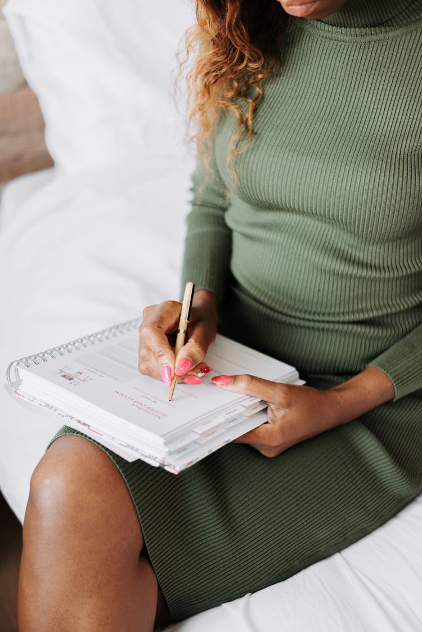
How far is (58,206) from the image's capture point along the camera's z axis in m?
1.39

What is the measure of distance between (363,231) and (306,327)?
17 cm

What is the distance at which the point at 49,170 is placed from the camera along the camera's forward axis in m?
1.56

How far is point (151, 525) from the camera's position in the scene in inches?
27.3

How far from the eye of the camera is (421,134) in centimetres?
81

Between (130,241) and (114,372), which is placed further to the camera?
(130,241)

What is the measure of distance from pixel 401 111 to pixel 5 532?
3.51 feet

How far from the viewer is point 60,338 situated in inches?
41.9

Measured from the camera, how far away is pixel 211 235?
105 cm

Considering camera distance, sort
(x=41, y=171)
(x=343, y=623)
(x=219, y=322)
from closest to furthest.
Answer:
1. (x=343, y=623)
2. (x=219, y=322)
3. (x=41, y=171)

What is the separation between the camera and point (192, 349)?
75 cm

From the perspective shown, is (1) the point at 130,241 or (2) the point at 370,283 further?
(1) the point at 130,241

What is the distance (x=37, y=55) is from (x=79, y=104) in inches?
4.9

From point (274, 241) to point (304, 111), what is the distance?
0.18m

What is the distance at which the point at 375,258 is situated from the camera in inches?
34.2

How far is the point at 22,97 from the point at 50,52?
13 cm

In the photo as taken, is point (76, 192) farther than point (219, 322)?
Yes

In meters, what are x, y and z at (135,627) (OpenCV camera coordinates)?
(-0.08, 0.32, 0.67)

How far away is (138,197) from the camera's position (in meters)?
1.38

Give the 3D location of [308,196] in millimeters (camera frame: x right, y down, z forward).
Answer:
(128, -158, 854)

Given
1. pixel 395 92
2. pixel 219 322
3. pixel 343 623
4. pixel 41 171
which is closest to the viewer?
pixel 343 623

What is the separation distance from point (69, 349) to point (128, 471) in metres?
0.19

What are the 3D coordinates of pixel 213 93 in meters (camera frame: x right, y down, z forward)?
(0.00, -0.32, 0.94)
